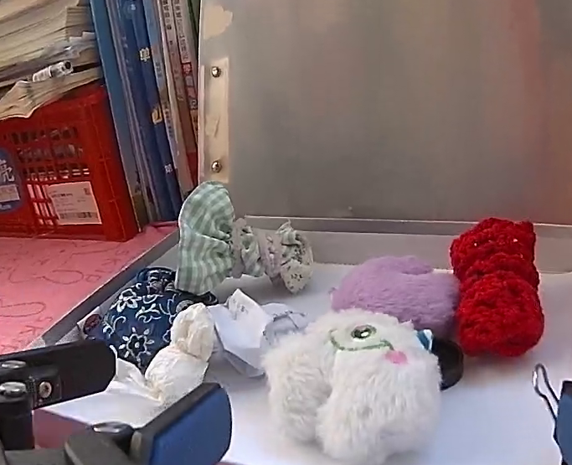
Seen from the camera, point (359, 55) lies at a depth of 0.43m.
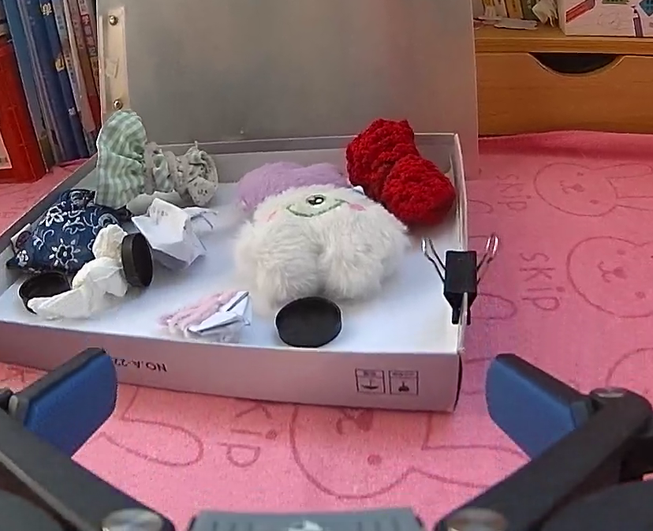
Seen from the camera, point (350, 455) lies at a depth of 0.24m.
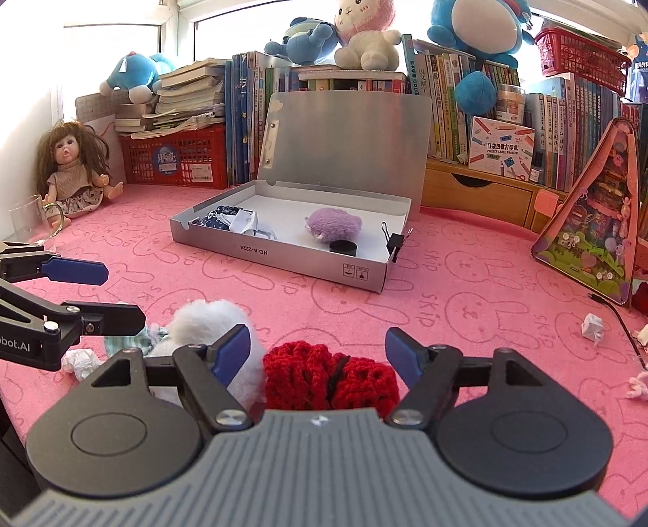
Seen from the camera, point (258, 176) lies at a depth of 0.57m.
